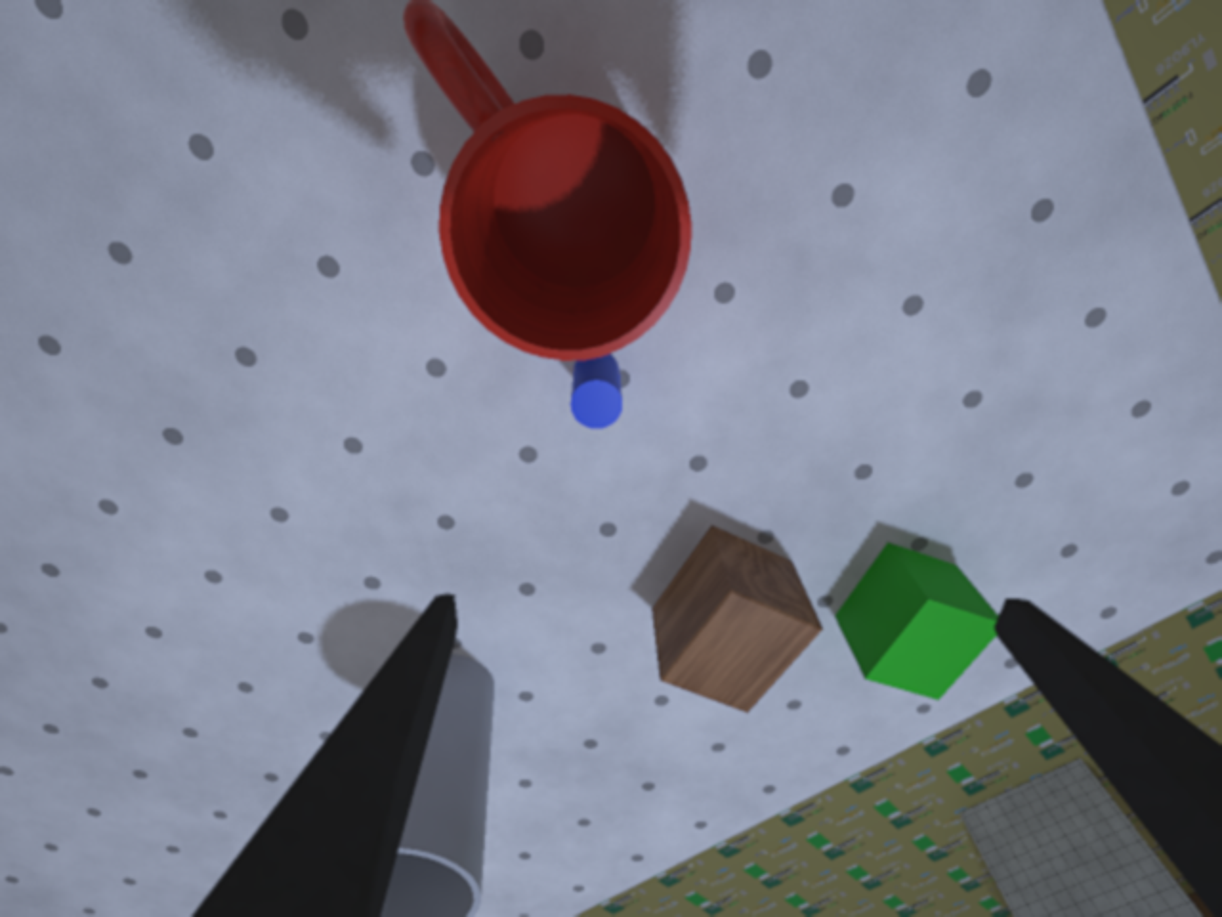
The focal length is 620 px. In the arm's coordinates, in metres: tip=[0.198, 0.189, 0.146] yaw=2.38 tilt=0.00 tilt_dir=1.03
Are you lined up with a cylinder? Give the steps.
Cylinder: pixel (596, 392)
Spot straight below the gripper: (649, 319)
Error right in the image ≈ -0.022 m
Error up in the image ≈ -0.018 m
Image right, in the arm's axes = (cos(yaw), sin(yaw)) = (cos(2.38), sin(2.38)) = (-0.724, 0.690)
Image up, in the arm's axes = (-sin(yaw), cos(yaw)) = (-0.690, -0.724)
Move = error right * image right + error up * image up = -0.022 * (-0.724, 0.690) + (-0.018) * (-0.690, -0.724) = (0.028, -0.002) m
New position = tip + move = (0.198, 0.189) + (0.028, -0.002) = (0.226, 0.187) m
Distance to move = sqrt(0.028^2 + (-0.002)^2) = 0.028 m
Lined up (within 0.02 m)? 0.028 >= 0.02, so no
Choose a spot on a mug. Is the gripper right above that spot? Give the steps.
Mug: pixel (552, 209)
Spot straight below the gripper: (649, 319)
Error right in the image ≈ -0.040 m
Error up in the image ≈ 0.043 m
Image right, in the arm's axes = (cos(yaw), sin(yaw)) = (cos(2.38), sin(2.38)) = (-0.724, 0.690)
Image up, in the arm's axes = (-sin(yaw), cos(yaw)) = (-0.690, -0.724)
Move = error right * image right + error up * image up = -0.040 * (-0.724, 0.690) + 0.043 * (-0.690, -0.724) = (-0.001, -0.059) m
New position = tip + move = (0.198, 0.189) + (-0.001, -0.059) = (0.197, 0.130) m
Distance to move = sqrt((-0.001)^2 + (-0.059)^2) = 0.059 m
Lined up (within 0.02 m)? 0.059 >= 0.02, so no
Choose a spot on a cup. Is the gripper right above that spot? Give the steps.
Cup: pixel (449, 805)
Spot straight below the gripper: (649, 319)
Error right in the image ≈ -0.084 m
Error up in the image ≈ -0.189 m
Image right, in the arm's axes = (cos(yaw), sin(yaw)) = (cos(2.38), sin(2.38)) = (-0.724, 0.690)
Image up, in the arm's axes = (-sin(yaw), cos(yaw)) = (-0.690, -0.724)
Move = error right * image right + error up * image up = -0.084 * (-0.724, 0.690) + (-0.189) * (-0.690, -0.724) = (0.191, 0.079) m
New position = tip + move = (0.198, 0.189) + (0.191, 0.079) = (0.389, 0.268) m
Distance to move = sqrt(0.191^2 + 0.079^2) = 0.207 m
Lined up (within 0.02 m)? 0.207 >= 0.02, so no
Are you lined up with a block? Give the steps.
Block: pixel (732, 621)
Spot straight below the gripper: (649, 319)
Error right in the image ≈ 0.039 m
Error up in the image ≈ -0.119 m
Image right, in the arm's axes = (cos(yaw), sin(yaw)) = (cos(2.38), sin(2.38)) = (-0.724, 0.690)
Image up, in the arm's axes = (-sin(yaw), cos(yaw)) = (-0.690, -0.724)
Move = error right * image right + error up * image up = 0.039 * (-0.724, 0.690) + (-0.119) * (-0.690, -0.724) = (0.054, 0.113) m
New position = tip + move = (0.198, 0.189) + (0.054, 0.113) = (0.252, 0.302) m
Distance to move = sqrt(0.054^2 + 0.113^2) = 0.125 m
Lined up (within 0.02 m)? 0.125 >= 0.02, so no
